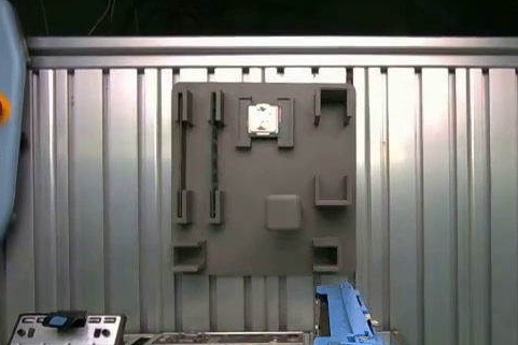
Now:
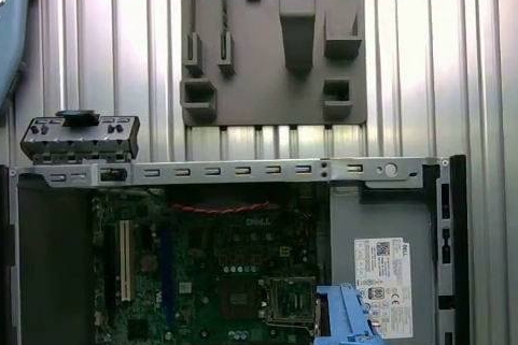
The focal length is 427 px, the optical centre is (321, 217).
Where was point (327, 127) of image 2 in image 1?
[317, 275]
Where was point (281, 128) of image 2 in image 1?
[270, 279]
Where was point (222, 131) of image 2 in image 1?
[211, 281]
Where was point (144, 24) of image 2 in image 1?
[135, 169]
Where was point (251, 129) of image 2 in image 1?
[240, 279]
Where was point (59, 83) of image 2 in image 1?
[50, 228]
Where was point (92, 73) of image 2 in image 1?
[82, 219]
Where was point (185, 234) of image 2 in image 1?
out of view
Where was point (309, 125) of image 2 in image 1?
[298, 276]
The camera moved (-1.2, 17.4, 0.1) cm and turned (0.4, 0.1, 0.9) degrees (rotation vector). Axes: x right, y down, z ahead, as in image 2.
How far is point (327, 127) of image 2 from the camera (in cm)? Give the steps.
Match in image 1: (317, 275)
Lens distortion: small
With the camera's turn undone = (317, 275) rotated by (-0.4, -0.1, -0.9) degrees = (317, 278)
Shift in y = 278 − 127 = 151 px
Pixels from centre = 278 − 217 = 61 px
Depth = (focal length × move down − pixels from centre × move ahead) ÷ shift = (427 × 17.4 − 61 × 0.1) ÷ 151 = (7429.8 − 6.1) ÷ 151 = 7423.7 ÷ 151 = 49.2 cm
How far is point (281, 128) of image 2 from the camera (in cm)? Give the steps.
Match in image 1: (270, 279)
Lens distortion: small
With the camera's turn undone = (270, 279) rotated by (-0.4, -0.1, -0.9) degrees = (270, 283)
Shift in y = 283 − 128 = 155 px
Pixels from centre = 283 − 217 = 66 px
Depth = (focal length × move down − pixels from centre × move ahead) ÷ shift = (427 × 17.4 − 66 × 0.1) ÷ 155 = (7429.8 − 6.6) ÷ 155 = 7423.2 ÷ 155 = 47.9 cm
